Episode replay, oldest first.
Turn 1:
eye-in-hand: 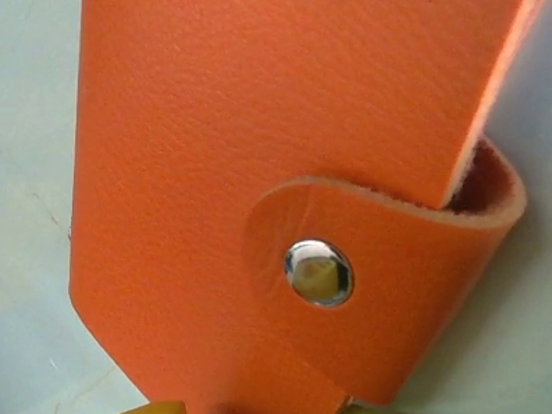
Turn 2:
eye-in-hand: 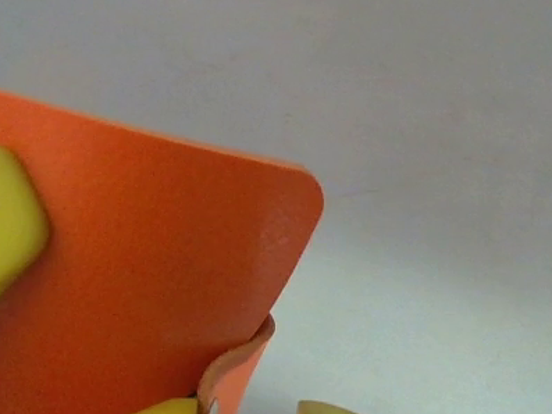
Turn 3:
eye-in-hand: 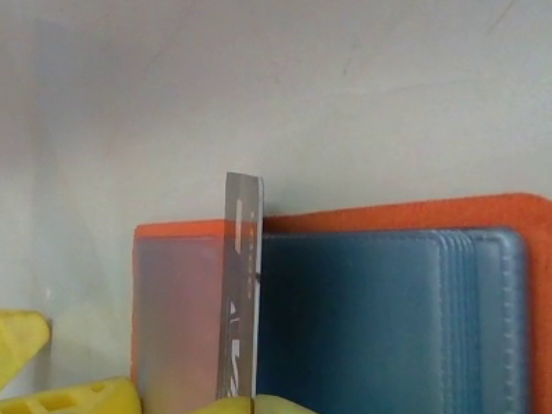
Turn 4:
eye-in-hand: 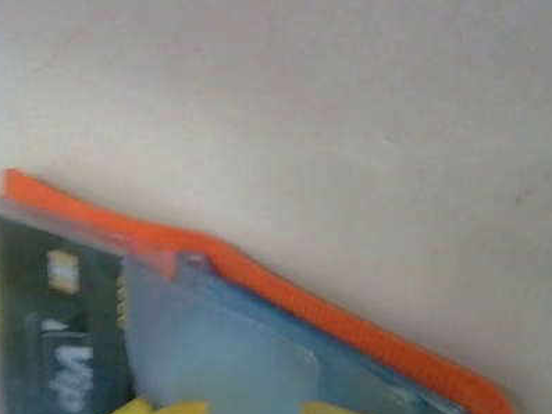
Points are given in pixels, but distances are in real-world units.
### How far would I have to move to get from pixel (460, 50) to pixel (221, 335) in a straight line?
7.3 cm

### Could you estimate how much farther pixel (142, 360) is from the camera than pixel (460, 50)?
4.4 cm

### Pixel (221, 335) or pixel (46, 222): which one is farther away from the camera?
Pixel (46, 222)

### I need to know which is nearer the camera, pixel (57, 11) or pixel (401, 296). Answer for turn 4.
Pixel (401, 296)

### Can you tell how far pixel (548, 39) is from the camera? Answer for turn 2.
19.6 cm

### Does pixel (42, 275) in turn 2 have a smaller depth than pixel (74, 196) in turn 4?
Yes

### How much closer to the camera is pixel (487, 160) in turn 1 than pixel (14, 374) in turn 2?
2.2 cm

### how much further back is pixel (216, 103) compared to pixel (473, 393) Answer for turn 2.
6.6 cm

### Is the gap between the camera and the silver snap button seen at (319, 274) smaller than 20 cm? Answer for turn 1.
Yes

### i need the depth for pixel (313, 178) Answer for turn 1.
6.6 cm

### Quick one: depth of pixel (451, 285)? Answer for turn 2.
20.7 cm

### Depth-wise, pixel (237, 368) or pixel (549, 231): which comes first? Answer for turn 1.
Pixel (549, 231)

